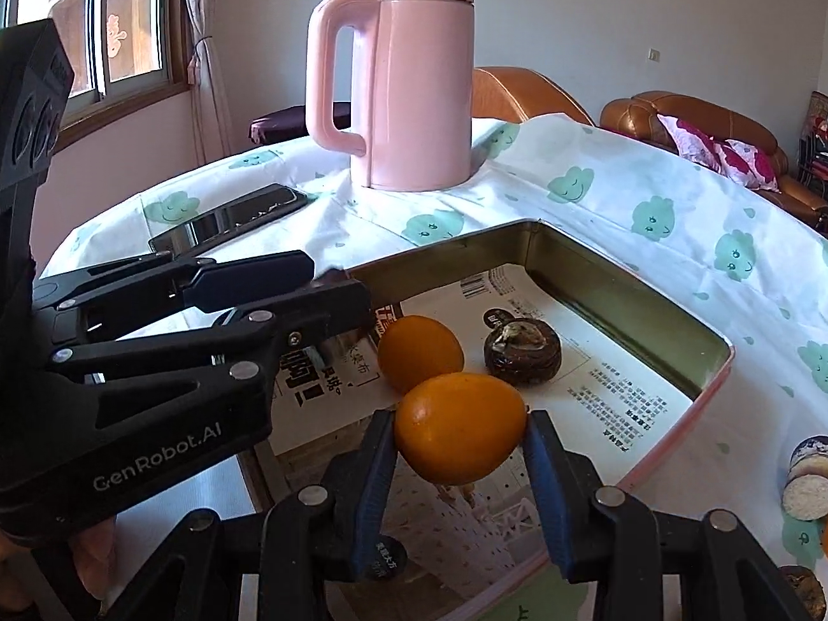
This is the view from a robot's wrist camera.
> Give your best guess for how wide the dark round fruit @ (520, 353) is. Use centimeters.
approximately 3.7 centimeters
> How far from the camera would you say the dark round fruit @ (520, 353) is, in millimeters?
approximately 180 millimeters
